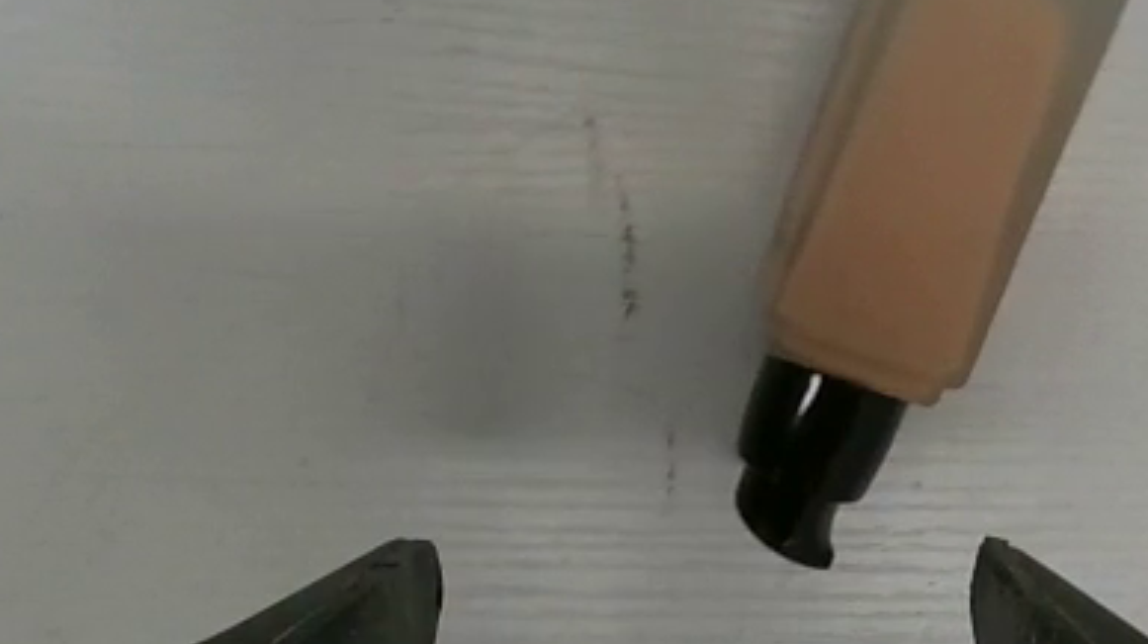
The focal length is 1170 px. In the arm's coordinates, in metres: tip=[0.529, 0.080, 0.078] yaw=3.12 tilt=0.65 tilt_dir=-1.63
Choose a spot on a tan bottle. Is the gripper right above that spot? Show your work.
Tan bottle: pixel (992, 4)
Spot straight below the gripper: (708, 464)
Offset right in the picture ≈ 0.038 m
Offset up in the picture ≈ 0.072 m
Picture right, in the arm's axes = (cos(yaw), sin(yaw)) = (cos(3.12), sin(3.12)) = (-1.000, 0.022)
Picture up, in the arm's axes = (-sin(yaw), cos(yaw)) = (-0.022, -1.000)
Move = offset right × picture right + offset up × picture up = 0.038 × (-1.000, 0.022) + 0.072 × (-0.022, -1.000) = (-0.040, -0.071) m
New position = tip + move = (0.529, 0.080) + (-0.040, -0.071) = (0.489, 0.009) m
Distance to move = √((-0.040)² + (-0.071)²) = 0.081 m
Lined up (within 0.02 m)? 0.081 ≥ 0.02, so no
